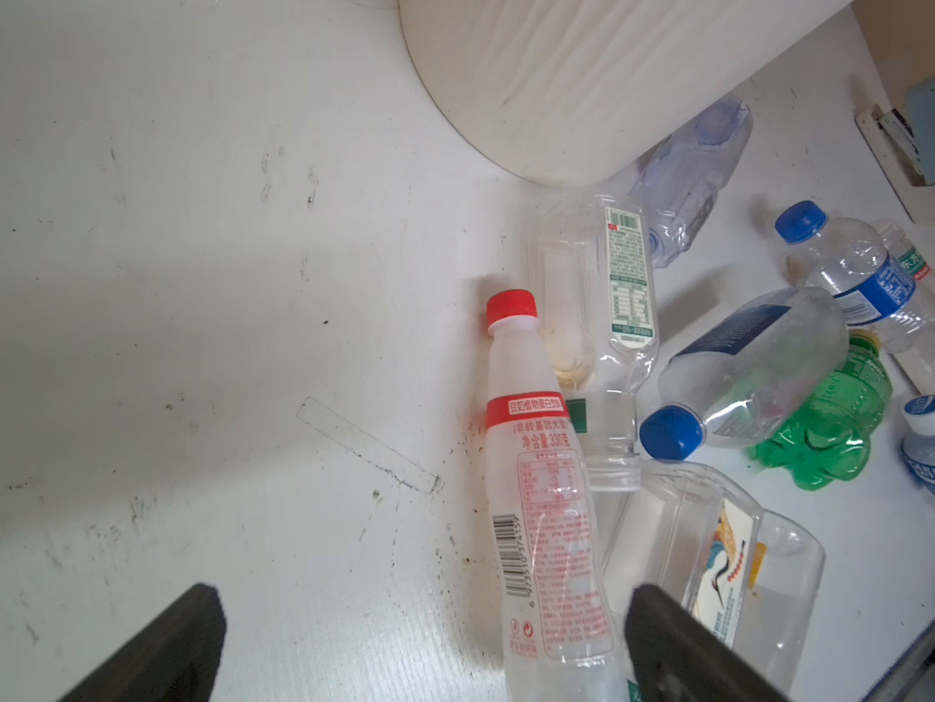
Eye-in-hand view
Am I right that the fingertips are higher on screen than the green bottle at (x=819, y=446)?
no
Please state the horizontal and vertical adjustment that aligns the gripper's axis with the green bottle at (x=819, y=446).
right 27.4 cm, down 8.6 cm
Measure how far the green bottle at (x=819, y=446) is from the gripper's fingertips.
~33.6 cm
